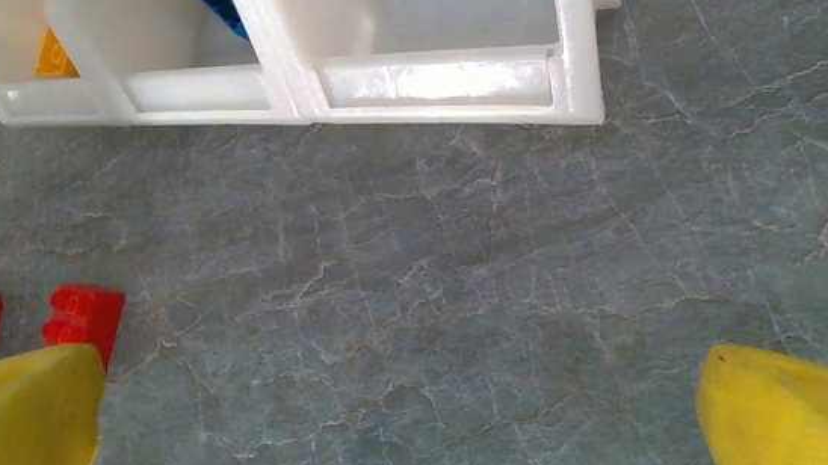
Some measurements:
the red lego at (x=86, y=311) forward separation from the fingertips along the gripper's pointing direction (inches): 6.7
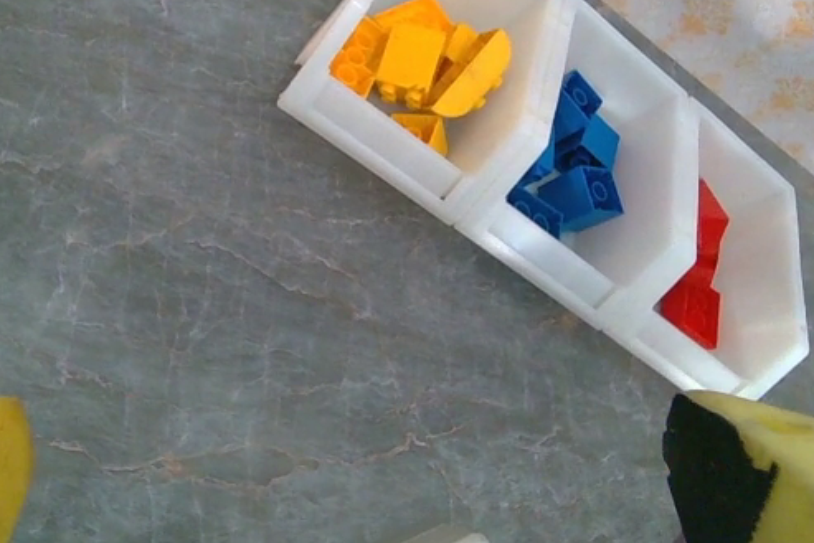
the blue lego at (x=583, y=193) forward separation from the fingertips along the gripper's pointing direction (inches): 11.9
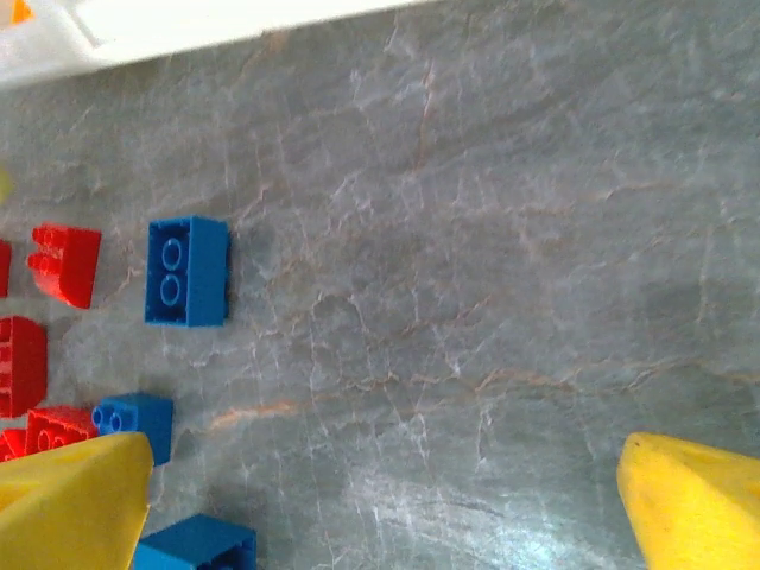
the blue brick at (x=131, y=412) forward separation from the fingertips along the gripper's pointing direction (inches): 4.0
